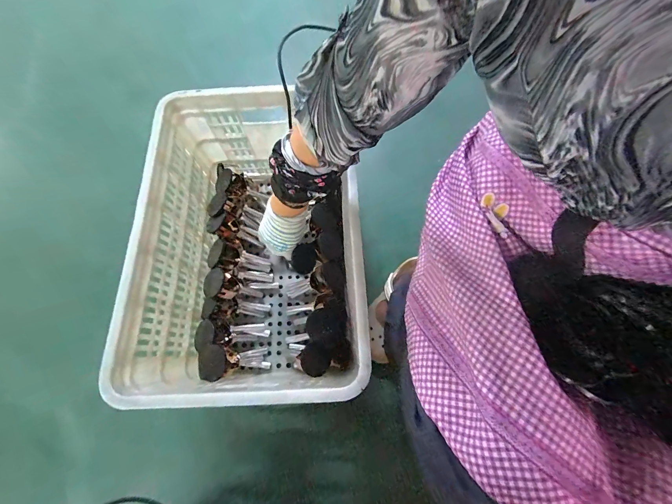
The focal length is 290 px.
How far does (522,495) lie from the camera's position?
23.3 cm

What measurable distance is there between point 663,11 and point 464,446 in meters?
0.311

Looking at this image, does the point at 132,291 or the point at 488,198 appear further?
the point at 132,291

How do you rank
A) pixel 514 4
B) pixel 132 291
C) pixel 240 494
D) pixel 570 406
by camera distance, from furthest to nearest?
pixel 240 494 → pixel 132 291 → pixel 570 406 → pixel 514 4

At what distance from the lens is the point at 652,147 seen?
17.3cm

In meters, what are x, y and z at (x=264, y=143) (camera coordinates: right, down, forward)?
(-0.165, -0.252, 0.677)

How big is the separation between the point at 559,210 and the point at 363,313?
0.850 feet

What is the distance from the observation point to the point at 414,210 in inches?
33.37

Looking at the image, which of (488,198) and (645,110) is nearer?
(645,110)

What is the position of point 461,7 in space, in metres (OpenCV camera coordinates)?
(0.073, -0.142, 0.169)

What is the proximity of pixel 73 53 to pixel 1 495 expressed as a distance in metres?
0.915

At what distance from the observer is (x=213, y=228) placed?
636 mm

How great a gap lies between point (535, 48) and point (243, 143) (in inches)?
25.06

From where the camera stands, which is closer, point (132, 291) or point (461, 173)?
point (461, 173)

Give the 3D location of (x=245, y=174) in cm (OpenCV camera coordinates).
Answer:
(-22.8, -19.6, 73.3)

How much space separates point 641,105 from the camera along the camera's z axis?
0.159 m

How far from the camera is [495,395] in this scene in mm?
250

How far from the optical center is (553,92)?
17.2 cm

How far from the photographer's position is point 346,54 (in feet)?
0.805

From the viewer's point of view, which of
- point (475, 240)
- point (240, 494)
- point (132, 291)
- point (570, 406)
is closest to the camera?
point (570, 406)

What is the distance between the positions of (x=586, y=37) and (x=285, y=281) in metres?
0.649

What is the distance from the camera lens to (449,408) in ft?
0.919

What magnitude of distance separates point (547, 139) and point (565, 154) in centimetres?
1.6
